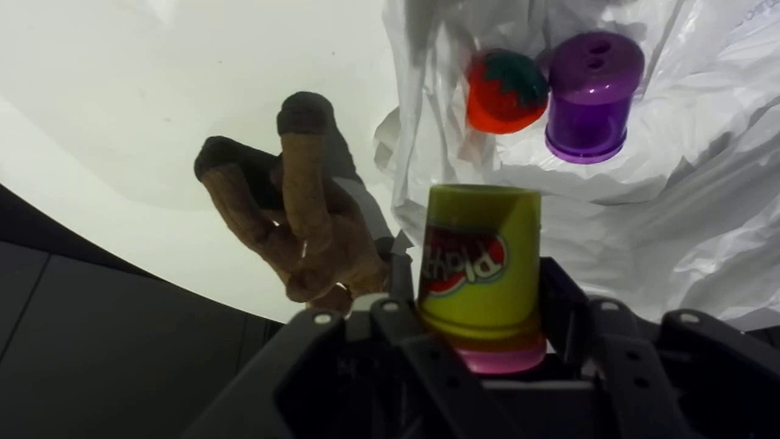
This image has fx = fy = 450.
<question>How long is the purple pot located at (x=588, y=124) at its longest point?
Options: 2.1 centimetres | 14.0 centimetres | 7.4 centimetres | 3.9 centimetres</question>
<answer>7.4 centimetres</answer>
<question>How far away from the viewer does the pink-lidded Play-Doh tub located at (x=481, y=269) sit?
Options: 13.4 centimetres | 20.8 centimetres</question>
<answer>13.4 centimetres</answer>
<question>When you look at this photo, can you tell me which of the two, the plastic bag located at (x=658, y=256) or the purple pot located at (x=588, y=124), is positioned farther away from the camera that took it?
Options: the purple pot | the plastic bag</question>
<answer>the plastic bag</answer>
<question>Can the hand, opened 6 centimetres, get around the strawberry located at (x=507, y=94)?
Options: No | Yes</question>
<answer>Yes</answer>
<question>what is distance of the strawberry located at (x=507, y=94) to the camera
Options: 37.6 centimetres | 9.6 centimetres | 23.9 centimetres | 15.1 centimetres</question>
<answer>23.9 centimetres</answer>
